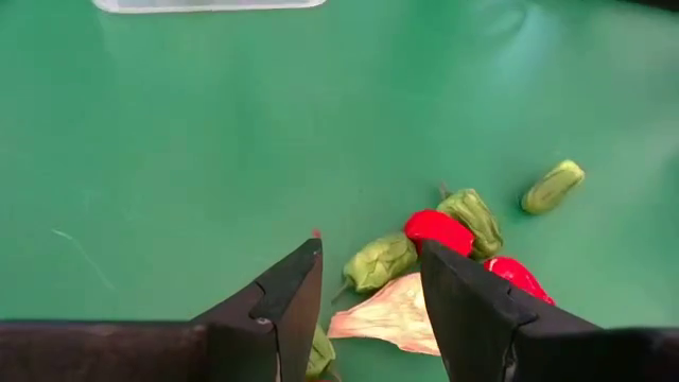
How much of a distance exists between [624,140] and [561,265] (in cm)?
13.4

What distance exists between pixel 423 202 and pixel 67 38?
10.65 inches

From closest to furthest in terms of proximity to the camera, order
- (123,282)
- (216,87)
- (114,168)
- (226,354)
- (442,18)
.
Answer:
(226,354)
(123,282)
(114,168)
(216,87)
(442,18)

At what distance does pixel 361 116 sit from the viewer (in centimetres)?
24.0

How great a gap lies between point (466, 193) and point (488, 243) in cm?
3.0

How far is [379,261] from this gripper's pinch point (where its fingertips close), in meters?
0.059

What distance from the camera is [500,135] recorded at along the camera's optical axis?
0.248 meters

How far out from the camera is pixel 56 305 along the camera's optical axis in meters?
0.160

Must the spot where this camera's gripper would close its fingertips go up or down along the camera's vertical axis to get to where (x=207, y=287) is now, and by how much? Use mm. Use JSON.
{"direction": "down", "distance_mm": 28}

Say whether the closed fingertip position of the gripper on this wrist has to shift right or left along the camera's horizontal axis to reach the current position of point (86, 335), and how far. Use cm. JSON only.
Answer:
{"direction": "left", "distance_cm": 3.7}

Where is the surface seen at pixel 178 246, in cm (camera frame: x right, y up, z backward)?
(-8.7, -2.8, -18.1)

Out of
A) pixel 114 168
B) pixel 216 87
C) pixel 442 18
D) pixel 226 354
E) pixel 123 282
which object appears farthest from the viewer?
pixel 442 18

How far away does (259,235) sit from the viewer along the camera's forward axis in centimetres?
19.0

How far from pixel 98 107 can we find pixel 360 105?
0.170 metres

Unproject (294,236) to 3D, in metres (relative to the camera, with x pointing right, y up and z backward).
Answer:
(-0.027, -0.023, -0.192)

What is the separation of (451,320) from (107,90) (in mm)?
248

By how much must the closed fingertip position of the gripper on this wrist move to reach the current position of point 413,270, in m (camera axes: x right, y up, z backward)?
(0.027, -0.021, -0.071)

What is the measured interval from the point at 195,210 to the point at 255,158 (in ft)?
0.154

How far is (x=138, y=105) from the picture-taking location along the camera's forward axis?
0.220m

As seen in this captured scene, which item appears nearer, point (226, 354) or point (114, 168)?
point (226, 354)

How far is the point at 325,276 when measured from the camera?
0.602 feet

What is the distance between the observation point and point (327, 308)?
17.6 centimetres

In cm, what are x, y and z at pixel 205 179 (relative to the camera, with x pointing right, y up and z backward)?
(-8.1, 0.9, -20.1)

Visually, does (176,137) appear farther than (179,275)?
Yes

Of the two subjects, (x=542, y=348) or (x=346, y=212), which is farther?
(x=346, y=212)

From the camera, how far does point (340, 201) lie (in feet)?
0.677

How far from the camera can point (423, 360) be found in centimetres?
17.0
